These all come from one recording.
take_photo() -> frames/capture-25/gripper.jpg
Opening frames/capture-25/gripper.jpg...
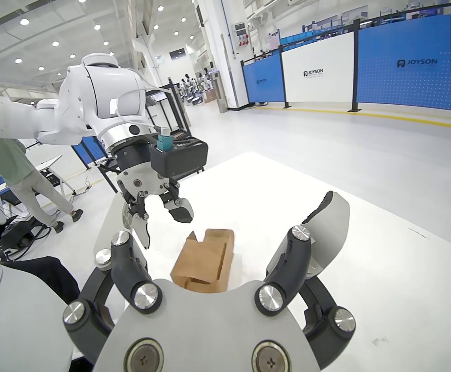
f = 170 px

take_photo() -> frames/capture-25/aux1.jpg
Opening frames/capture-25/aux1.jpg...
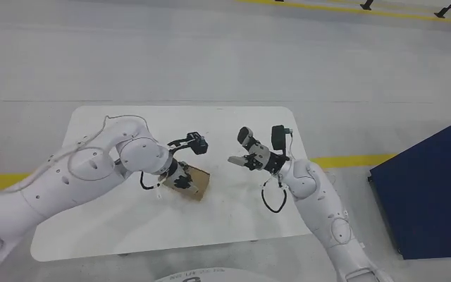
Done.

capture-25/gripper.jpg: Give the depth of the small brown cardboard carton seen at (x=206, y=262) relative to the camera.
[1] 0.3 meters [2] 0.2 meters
1

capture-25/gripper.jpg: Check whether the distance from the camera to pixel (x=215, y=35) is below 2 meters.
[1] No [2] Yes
1

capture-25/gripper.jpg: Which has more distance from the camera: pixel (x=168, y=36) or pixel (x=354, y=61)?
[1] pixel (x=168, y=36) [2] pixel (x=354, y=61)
1

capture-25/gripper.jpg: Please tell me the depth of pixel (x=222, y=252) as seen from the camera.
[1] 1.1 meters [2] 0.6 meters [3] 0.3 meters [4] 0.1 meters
3

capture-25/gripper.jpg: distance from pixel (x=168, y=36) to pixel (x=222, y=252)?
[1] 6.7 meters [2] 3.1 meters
1

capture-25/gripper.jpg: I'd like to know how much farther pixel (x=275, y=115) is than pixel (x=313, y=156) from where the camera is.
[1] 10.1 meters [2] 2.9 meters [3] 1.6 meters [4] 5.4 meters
3

